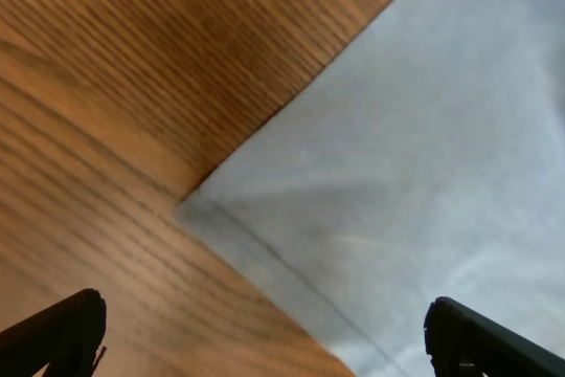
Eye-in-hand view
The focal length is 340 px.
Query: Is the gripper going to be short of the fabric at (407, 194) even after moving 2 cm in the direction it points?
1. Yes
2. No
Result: 1
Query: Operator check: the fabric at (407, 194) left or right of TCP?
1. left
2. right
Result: 2
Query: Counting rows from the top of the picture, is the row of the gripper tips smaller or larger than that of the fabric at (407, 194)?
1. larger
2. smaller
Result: 1
